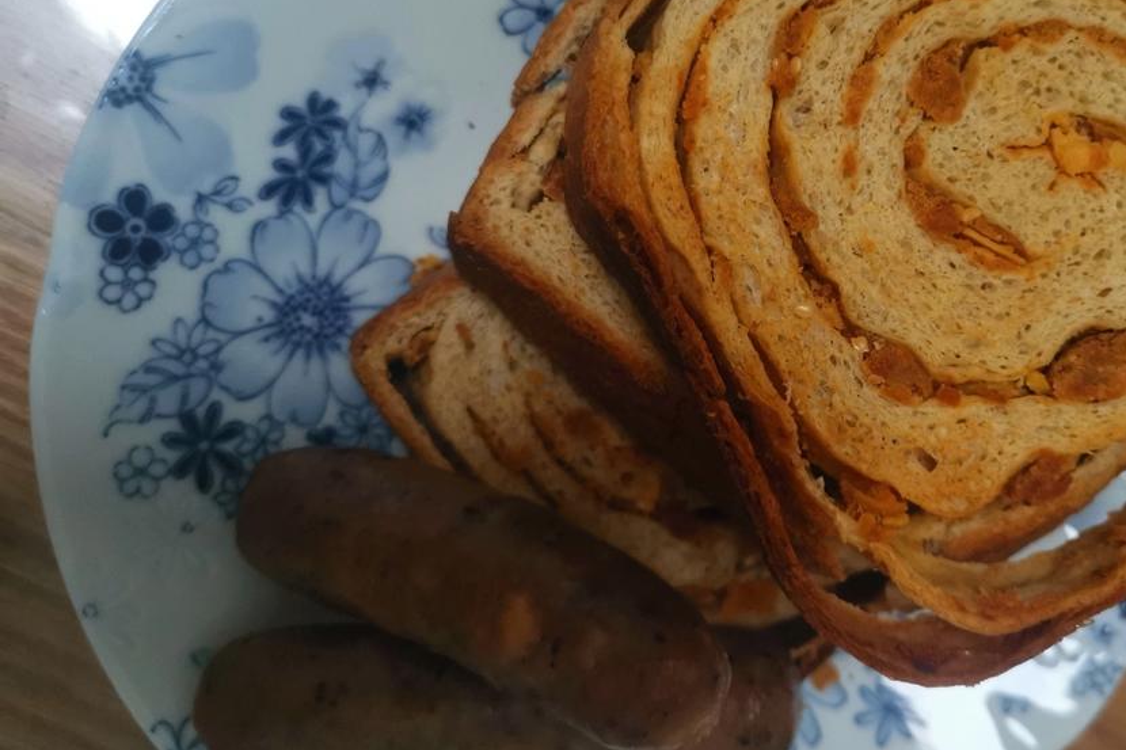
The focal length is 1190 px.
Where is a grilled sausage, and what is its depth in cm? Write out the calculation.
Position in the image: (449, 718)
Opposite edges: (194, 708), (791, 730)
Apparent size = sqrt((791 - 194)**2 + (730 - 708)**2) = 597 px
Real size ~ 10.5 cm
Depth = focal length * real size / apparent size = 1190 * 10.5 / 597 = 20.9 cm
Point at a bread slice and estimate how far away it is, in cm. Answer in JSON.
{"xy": [967, 210], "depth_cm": 20.9}
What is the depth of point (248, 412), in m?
0.227
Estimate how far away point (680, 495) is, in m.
0.233
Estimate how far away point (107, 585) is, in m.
0.219
